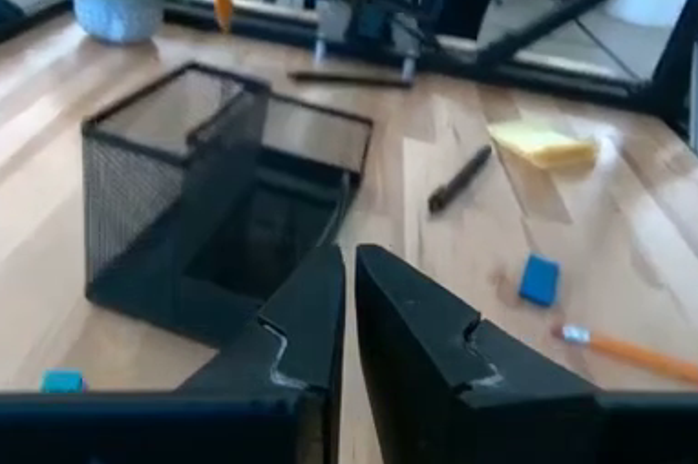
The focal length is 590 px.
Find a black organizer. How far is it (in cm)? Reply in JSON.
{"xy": [222, 163], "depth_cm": 30.3}
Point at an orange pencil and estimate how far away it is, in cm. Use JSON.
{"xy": [620, 349], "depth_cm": 33.9}
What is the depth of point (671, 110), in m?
0.706
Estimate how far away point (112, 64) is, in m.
0.598
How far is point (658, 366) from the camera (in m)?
0.331
